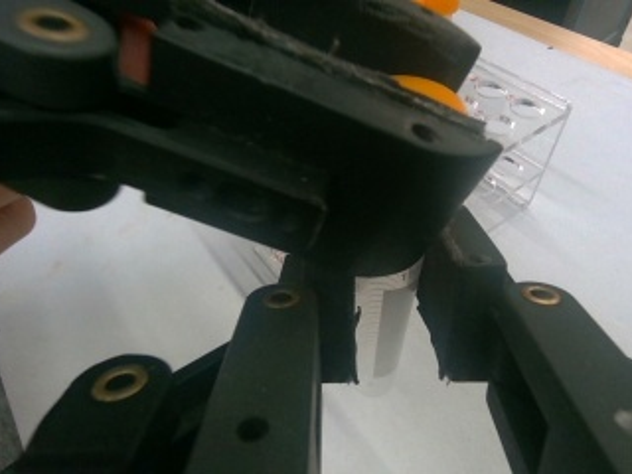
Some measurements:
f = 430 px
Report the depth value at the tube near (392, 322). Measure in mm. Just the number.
100

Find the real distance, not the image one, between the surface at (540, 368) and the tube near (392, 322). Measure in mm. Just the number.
46

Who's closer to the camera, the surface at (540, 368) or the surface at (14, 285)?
surface at (540, 368)

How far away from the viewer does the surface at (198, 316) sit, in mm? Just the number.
223

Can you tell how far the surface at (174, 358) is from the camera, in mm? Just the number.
208

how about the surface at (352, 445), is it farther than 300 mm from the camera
nope

